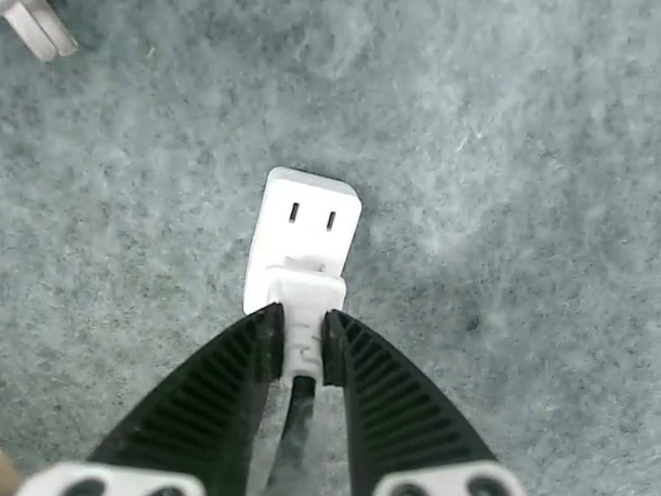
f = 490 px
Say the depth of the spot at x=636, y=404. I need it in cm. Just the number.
21.6
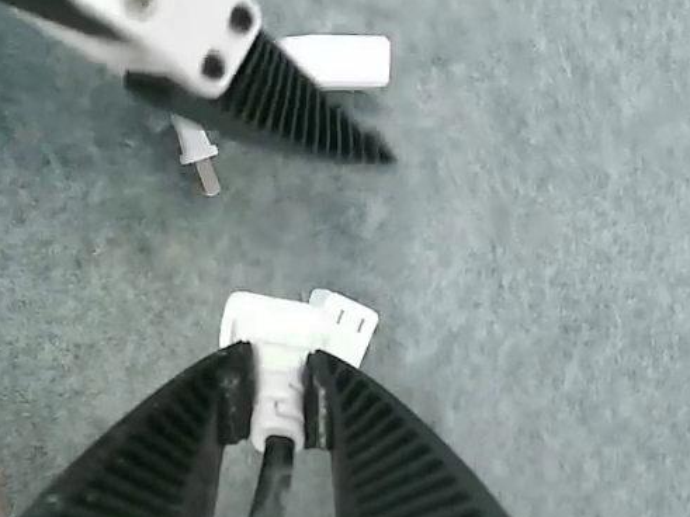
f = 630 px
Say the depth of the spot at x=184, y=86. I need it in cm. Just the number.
12.7
